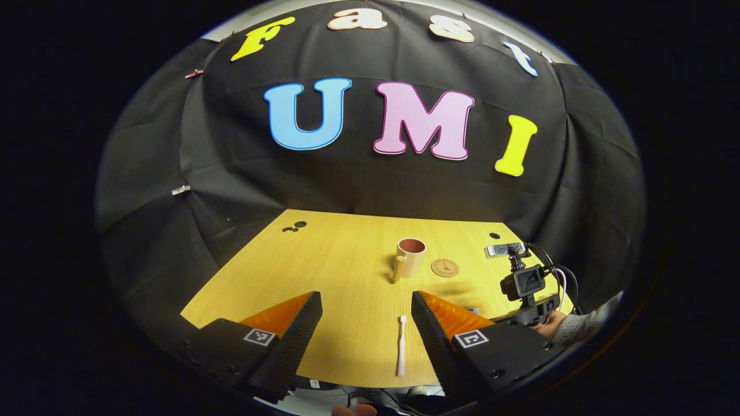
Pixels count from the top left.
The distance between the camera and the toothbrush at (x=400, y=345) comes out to 28.1 cm.
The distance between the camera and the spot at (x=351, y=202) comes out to 76.6 cm.
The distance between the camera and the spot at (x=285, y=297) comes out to 38.7 cm.
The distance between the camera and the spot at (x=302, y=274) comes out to 47.4 cm.
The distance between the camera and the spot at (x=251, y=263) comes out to 48.6 cm.
